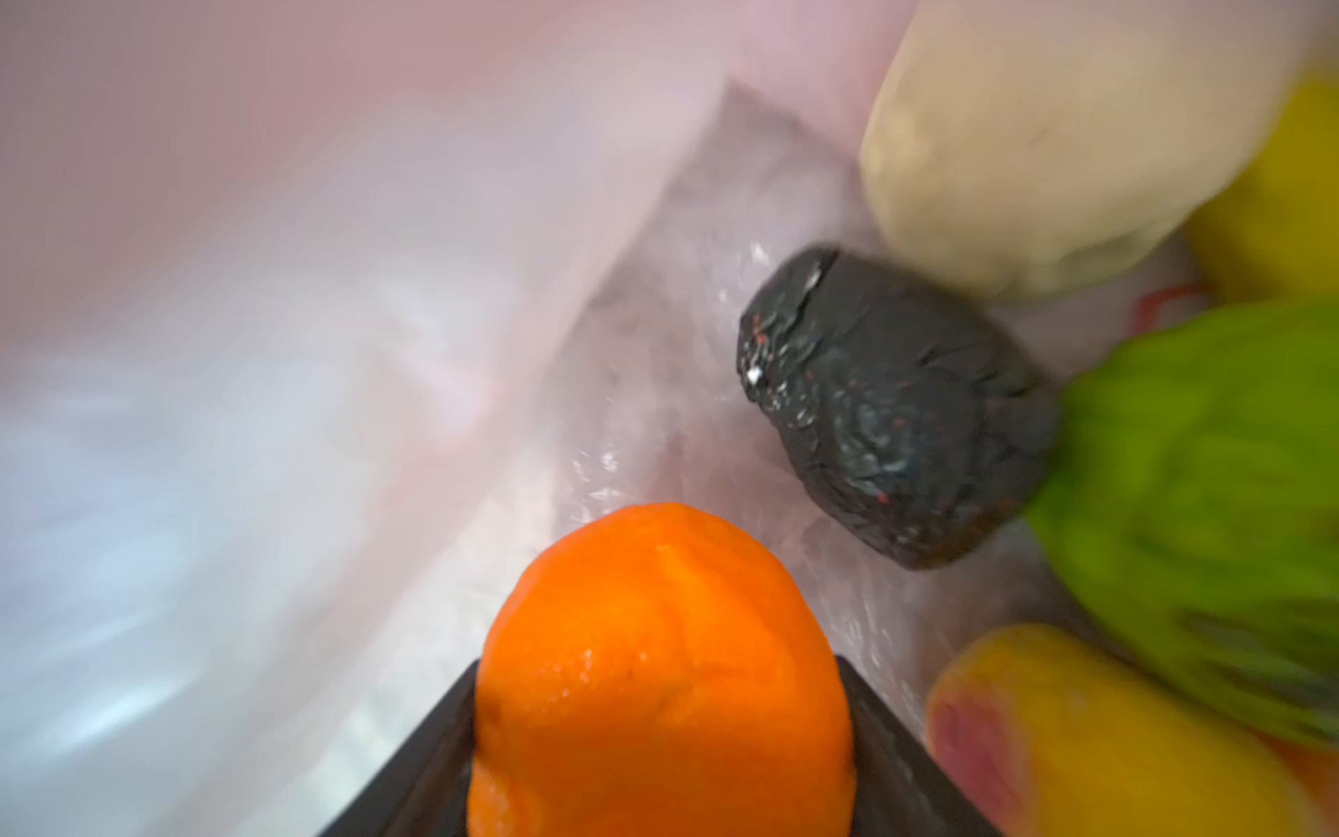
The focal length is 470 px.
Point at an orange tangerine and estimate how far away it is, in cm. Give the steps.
Location: (653, 615)
Edge pixels: (479, 669), (837, 669)
Size in the image = 837 - 479 = 358 px
Actual size ≈ 6.0 cm
Depth = focal length × actual size / size in the image = 470 × 6.0 / 358 = 7.9 cm
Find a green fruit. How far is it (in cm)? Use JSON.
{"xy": [1196, 506], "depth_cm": 8.0}
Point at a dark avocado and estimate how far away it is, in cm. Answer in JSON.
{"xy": [890, 420], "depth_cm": 9.4}
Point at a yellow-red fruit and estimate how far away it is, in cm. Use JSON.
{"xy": [1072, 724], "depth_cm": 9.3}
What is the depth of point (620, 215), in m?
0.16
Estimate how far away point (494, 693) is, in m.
0.07
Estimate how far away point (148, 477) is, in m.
0.20
